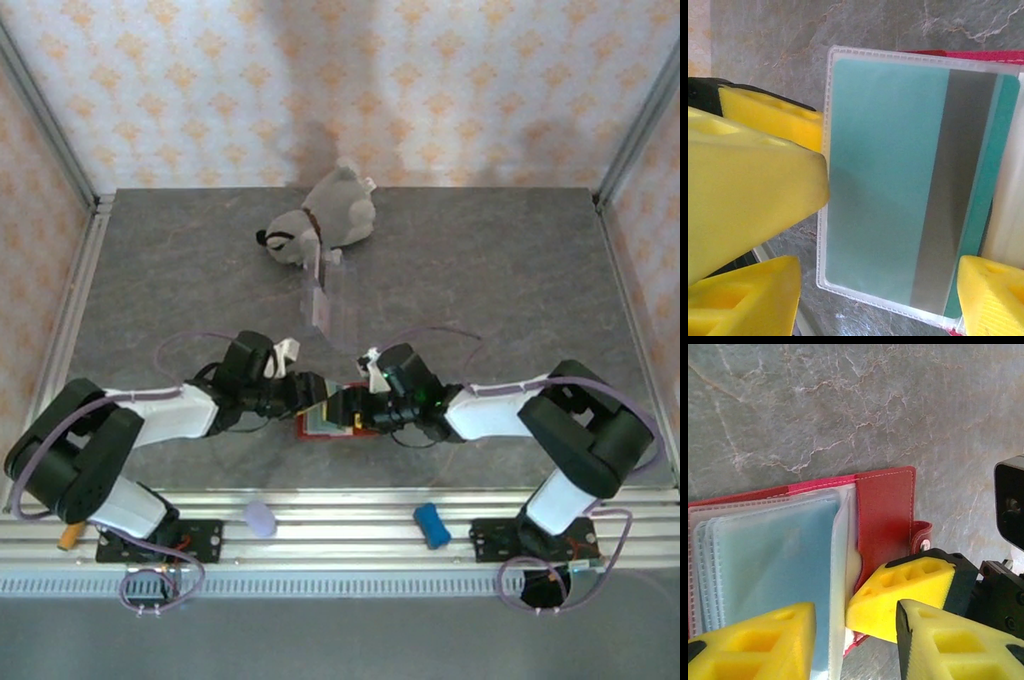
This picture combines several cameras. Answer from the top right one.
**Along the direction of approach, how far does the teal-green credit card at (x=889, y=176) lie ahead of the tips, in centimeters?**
1.5 centimeters in the pointing direction.

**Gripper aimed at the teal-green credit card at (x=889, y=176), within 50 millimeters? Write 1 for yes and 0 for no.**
1

